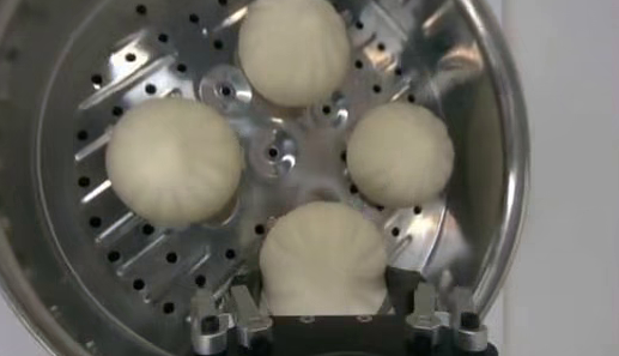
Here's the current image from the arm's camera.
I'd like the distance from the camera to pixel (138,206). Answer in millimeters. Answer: About 212mm
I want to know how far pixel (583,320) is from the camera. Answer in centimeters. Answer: About 50.7cm
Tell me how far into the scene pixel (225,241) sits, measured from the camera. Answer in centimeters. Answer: About 25.1cm
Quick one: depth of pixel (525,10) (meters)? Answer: About 0.530m
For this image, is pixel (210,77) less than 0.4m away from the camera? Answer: Yes
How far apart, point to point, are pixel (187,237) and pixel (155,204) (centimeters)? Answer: About 4.3cm
